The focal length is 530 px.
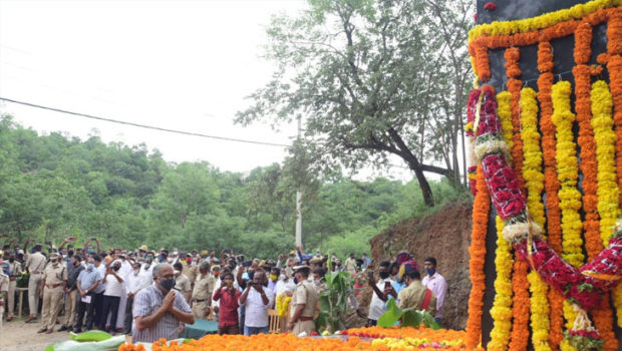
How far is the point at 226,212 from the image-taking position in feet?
149

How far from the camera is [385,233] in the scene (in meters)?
19.2

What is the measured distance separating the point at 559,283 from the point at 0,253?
52.7 ft

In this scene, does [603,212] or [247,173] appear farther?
[247,173]

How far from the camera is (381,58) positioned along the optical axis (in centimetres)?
1652

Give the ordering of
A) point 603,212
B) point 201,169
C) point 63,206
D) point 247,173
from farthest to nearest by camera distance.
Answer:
point 247,173
point 201,169
point 63,206
point 603,212

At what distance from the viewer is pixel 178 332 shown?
6539 mm

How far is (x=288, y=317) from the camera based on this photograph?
36.4ft

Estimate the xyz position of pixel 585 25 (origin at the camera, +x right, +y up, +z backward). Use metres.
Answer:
(2.37, 1.30, -4.61)

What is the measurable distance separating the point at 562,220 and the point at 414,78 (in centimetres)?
1132

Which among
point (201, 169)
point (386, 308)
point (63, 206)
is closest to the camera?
point (386, 308)

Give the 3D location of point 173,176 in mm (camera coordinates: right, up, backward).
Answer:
(-11564, -42, -44719)

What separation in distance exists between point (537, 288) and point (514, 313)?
313 millimetres

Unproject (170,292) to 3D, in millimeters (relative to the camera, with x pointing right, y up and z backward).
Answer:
(-1664, -1380, -6297)

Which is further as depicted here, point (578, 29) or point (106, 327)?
point (106, 327)

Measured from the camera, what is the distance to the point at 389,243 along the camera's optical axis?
18.8 metres

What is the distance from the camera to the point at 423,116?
16.7 m

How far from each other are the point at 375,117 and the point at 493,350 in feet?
36.4

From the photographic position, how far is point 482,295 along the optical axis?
490 centimetres

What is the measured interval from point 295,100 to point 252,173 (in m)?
40.2

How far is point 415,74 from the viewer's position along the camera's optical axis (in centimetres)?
1524

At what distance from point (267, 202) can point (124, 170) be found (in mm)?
44510

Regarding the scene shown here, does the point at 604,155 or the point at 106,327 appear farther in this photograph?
the point at 106,327
